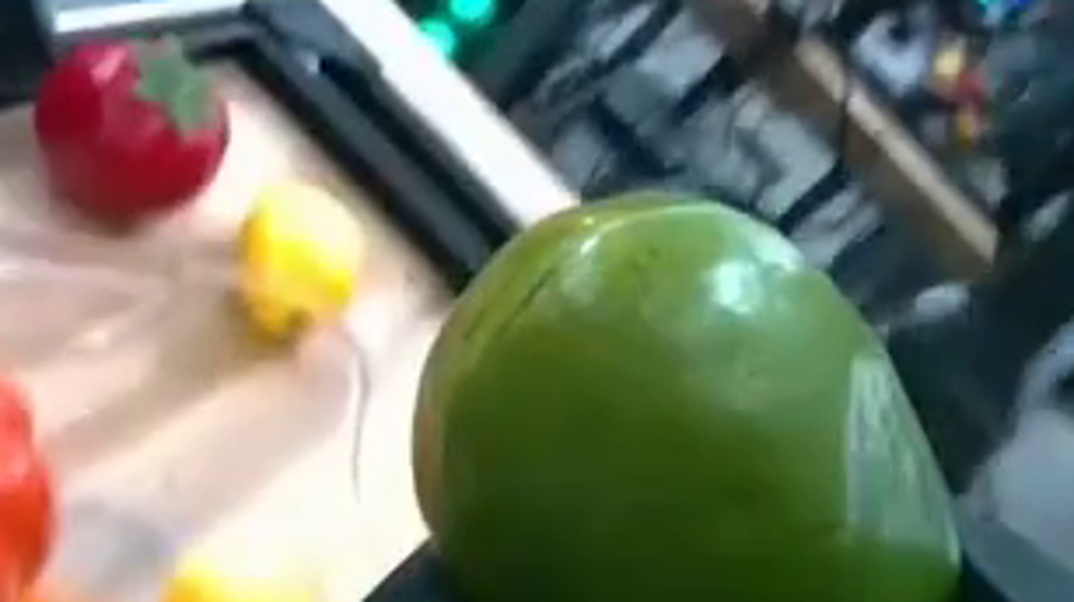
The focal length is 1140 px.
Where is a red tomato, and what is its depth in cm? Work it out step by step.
Pixel: (131, 110)
Edges: (43, 151), (222, 102)
Size in pixels = sqrt((222 - 43)^2 + (151 - 102)^2) = 186 px
Real size ≈ 6.7 cm
Distance from the camera = focal length * real size / size in pixels = 1140 * 6.7 / 186 = 41.1 cm
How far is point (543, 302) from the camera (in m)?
0.09
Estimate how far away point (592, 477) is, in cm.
8.3
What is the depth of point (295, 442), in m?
0.45
